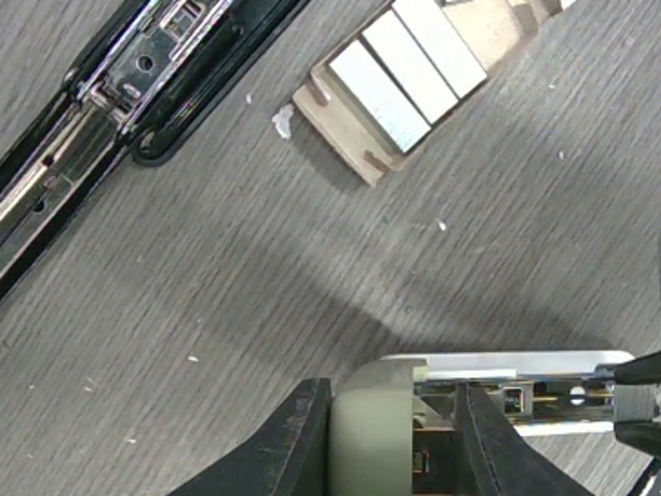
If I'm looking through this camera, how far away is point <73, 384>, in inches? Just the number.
9.2
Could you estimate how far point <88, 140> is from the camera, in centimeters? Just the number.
20.7
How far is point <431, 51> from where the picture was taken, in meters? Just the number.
0.230
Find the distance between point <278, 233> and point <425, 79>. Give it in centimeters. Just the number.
6.8
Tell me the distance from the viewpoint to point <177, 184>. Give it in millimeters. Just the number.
232
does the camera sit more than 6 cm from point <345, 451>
yes
